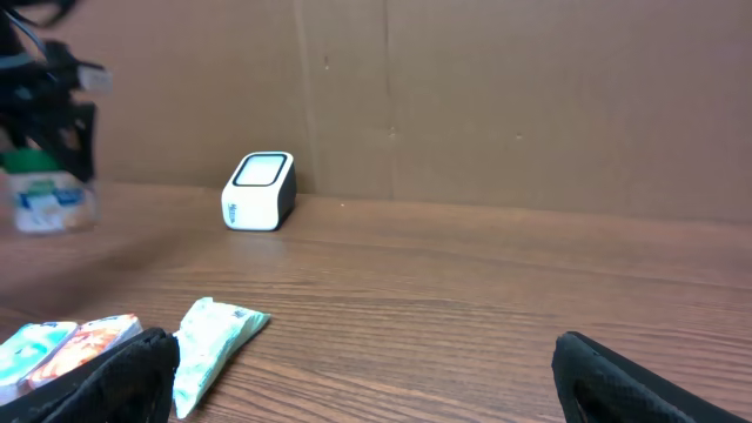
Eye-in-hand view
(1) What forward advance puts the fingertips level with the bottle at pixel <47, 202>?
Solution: approx. 268mm
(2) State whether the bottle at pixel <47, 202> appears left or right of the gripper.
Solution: left
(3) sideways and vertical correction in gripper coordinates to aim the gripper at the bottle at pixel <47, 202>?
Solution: left 323mm, down 77mm
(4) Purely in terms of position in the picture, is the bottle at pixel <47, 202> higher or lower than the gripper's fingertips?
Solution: higher
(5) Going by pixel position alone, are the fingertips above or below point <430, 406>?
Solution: above
